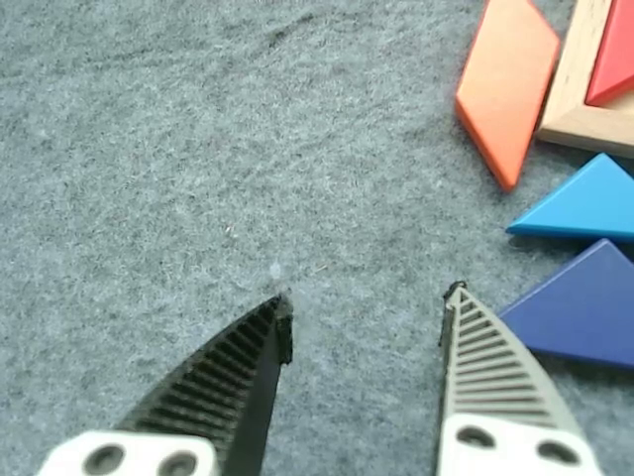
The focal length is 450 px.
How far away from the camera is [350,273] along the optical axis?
0.494 ft

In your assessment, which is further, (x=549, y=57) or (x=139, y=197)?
(x=139, y=197)

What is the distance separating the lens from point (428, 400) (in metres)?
0.137

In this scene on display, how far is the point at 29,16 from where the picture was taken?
0.217 meters

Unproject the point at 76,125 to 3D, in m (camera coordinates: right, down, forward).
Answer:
(-0.105, -0.049, 0.196)

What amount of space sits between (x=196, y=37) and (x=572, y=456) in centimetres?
18.9

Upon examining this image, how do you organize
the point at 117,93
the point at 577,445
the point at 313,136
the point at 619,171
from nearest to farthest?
the point at 577,445, the point at 619,171, the point at 313,136, the point at 117,93

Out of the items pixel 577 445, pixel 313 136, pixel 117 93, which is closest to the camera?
pixel 577 445

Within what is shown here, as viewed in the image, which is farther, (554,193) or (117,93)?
(117,93)

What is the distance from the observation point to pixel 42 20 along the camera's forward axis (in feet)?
0.702

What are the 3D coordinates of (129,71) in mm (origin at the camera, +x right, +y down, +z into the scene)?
(-81, -72, 194)

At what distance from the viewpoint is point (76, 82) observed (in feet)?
0.659

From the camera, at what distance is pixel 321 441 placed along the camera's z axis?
0.143m

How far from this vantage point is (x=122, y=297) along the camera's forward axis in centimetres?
17.3

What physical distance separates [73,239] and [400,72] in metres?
0.145

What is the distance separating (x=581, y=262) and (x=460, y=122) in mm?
58

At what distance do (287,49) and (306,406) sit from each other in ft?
0.431

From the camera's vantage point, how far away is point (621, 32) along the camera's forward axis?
5.21 inches

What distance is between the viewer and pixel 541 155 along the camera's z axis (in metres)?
0.142

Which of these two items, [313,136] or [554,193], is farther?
[313,136]

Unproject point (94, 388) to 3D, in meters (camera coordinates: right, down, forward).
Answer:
(-0.083, 0.056, 0.168)

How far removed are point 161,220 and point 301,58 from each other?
0.083m
